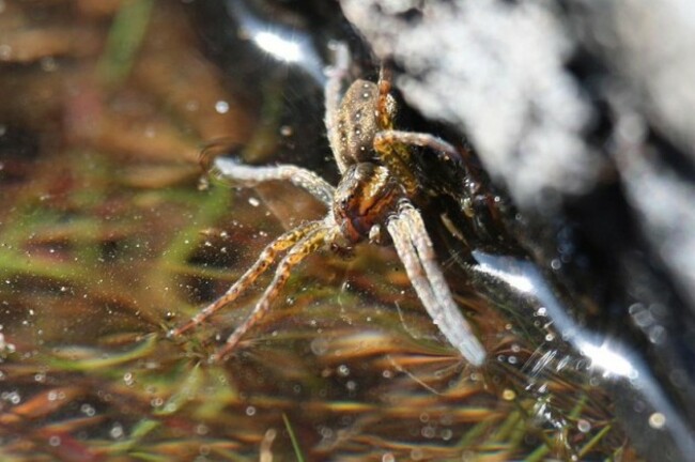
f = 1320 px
<question>i need the depth for the spot at pixel (574, 215)
Use inches.</question>
<answer>5.3</answer>
<question>the depth at the spider at (354, 208) (inches)?</question>
<answer>5.9</answer>
<question>How much is the distance from the spot at pixel (574, 215) to the spider at (354, 208) (inches)?</question>
<answer>1.1</answer>
<question>I want to know how far the spot at pixel (626, 251) is from the spot at pixel (294, 308). Use inches.</question>
<answer>1.5</answer>
<question>What's the distance to the spot at pixel (294, 308) from the camera position (inches)?</question>
<answer>5.8</answer>
<question>What's the camera's distance to the spot at pixel (639, 151) (inches)?</question>
<answer>4.9</answer>
<question>depth of the spot at pixel (626, 251)
Use inches.</question>
<answer>5.2</answer>
